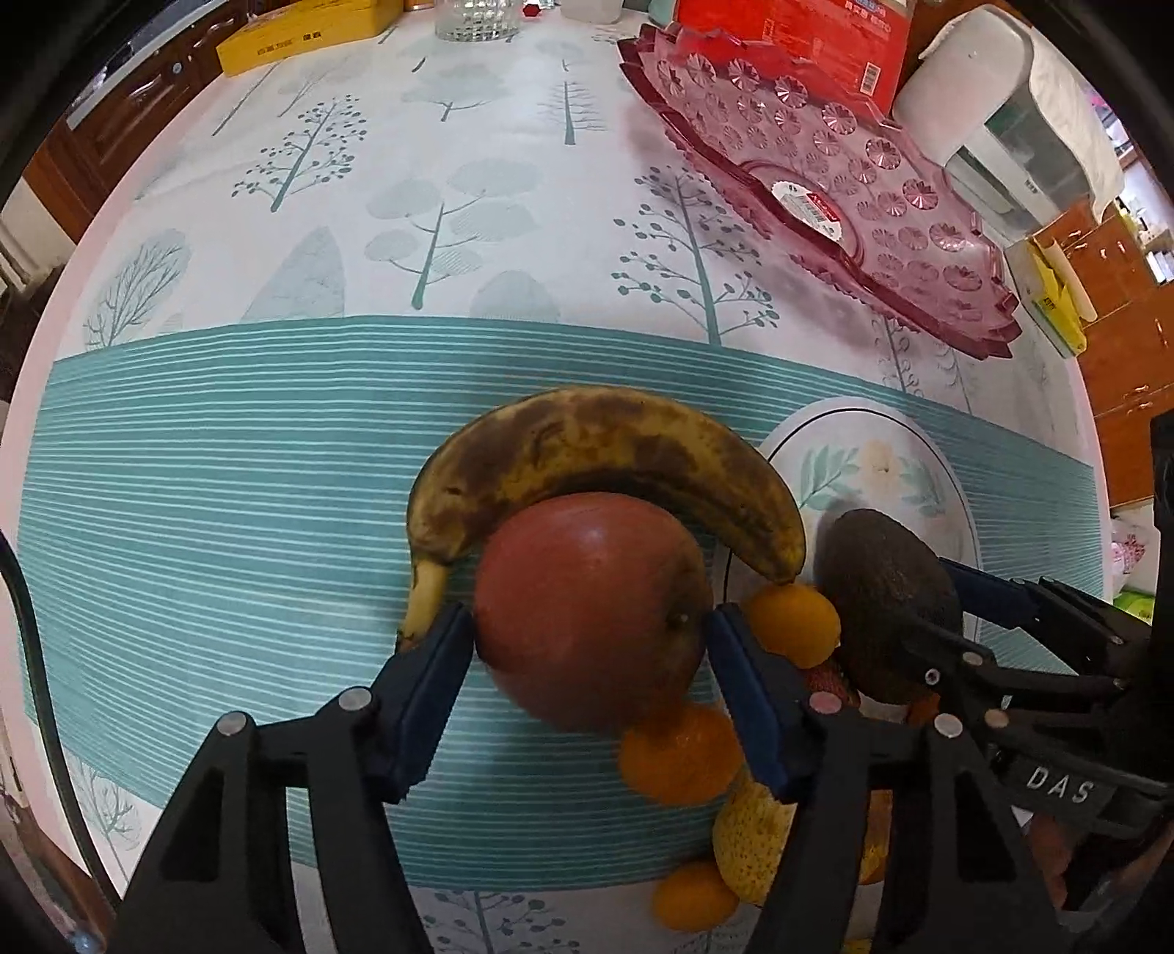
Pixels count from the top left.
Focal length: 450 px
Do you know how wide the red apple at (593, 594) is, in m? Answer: I'd put it at 0.057 m.
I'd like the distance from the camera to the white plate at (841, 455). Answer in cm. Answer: The camera is 18.9 cm from the white plate at (841, 455).
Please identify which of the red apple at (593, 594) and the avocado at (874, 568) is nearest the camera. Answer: It looks like the red apple is nearer.
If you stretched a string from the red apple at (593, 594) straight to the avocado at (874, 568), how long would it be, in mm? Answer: The distance is about 109 mm.
